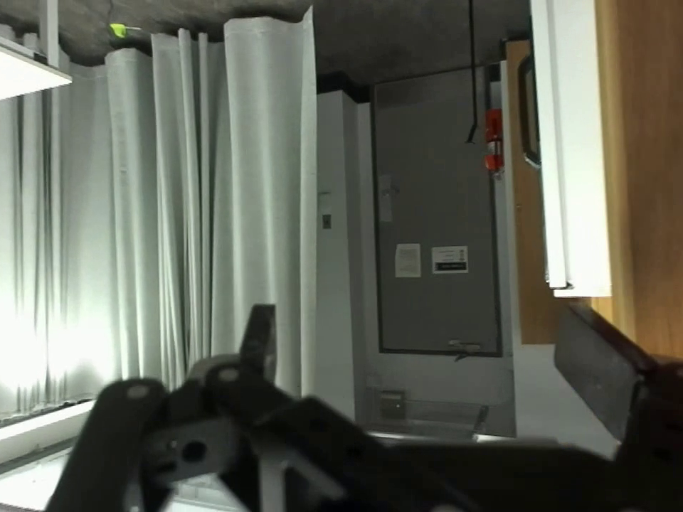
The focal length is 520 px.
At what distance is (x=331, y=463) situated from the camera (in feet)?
0.270

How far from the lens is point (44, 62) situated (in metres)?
1.973

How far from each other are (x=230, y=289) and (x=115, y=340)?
3.597 ft

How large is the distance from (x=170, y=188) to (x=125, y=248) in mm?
612

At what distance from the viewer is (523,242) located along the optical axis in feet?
13.663

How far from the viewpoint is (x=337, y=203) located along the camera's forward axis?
533.8cm

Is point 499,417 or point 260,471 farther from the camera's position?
point 499,417

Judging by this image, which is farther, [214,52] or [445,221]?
[445,221]

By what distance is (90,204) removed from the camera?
427.0 cm

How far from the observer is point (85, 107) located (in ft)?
13.989

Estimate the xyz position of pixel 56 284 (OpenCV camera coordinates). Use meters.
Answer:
(-2.309, 0.228, 4.099)

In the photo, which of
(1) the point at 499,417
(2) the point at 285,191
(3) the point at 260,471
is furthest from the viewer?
(1) the point at 499,417

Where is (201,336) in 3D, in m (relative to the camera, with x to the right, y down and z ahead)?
(-1.119, 0.646, 4.108)

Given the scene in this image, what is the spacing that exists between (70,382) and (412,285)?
10.993ft

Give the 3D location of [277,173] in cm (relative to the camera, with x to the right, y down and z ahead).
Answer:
(-48.6, -61.7, 388.9)

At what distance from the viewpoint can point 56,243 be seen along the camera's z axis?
4.114 meters

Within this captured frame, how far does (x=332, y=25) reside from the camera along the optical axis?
4064mm

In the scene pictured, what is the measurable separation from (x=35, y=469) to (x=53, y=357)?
111.1 centimetres

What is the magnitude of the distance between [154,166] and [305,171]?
1.291m

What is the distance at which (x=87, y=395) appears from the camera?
425.5 centimetres

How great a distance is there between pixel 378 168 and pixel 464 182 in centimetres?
96.8

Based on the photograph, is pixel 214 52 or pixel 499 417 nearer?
pixel 214 52

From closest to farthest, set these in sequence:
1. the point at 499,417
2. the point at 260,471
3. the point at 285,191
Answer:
the point at 260,471 → the point at 285,191 → the point at 499,417
